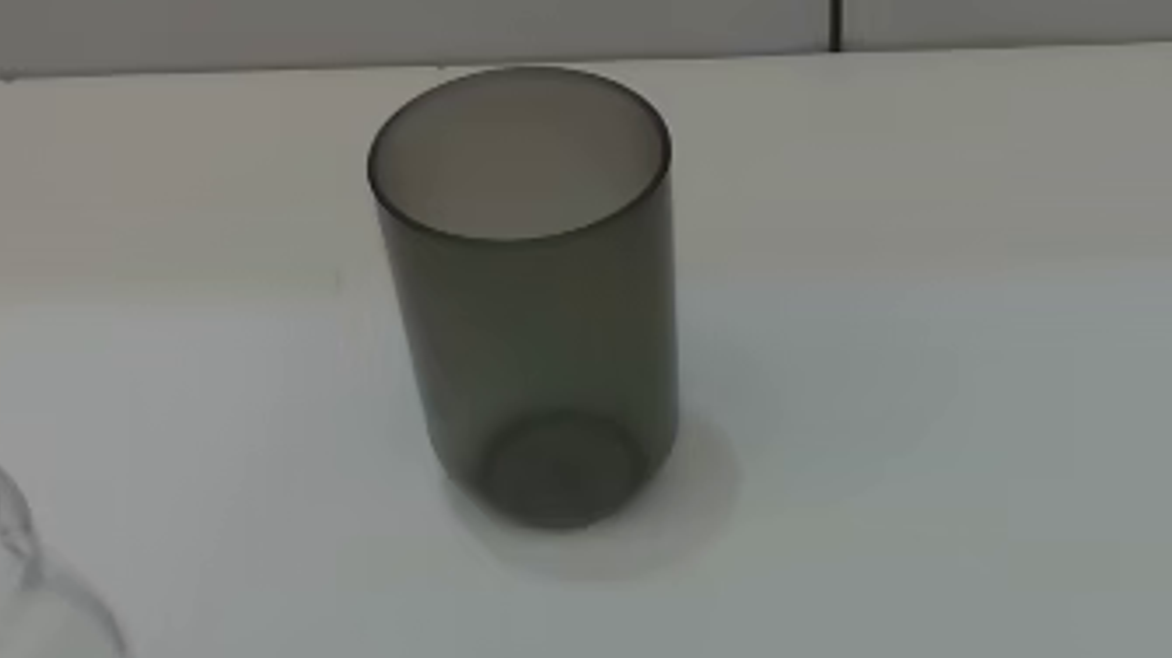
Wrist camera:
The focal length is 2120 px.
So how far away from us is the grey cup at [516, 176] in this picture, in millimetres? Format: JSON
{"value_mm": 533}
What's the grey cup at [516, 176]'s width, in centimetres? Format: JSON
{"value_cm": 6.4}
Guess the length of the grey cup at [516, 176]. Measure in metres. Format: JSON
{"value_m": 0.115}
